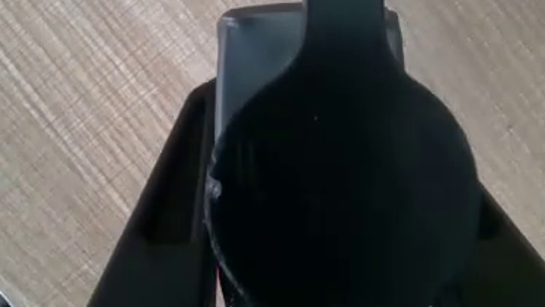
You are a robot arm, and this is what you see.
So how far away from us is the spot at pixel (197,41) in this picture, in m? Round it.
The depth is 0.19 meters.
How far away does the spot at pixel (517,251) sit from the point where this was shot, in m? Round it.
0.08 meters, roughly.
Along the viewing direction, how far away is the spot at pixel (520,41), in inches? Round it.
It's roughly 8 inches from the lens.
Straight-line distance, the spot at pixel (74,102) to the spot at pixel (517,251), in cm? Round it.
My estimate is 17 centimeters.
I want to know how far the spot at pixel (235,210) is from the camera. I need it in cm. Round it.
About 6 centimeters.
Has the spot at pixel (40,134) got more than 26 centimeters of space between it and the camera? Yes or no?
no
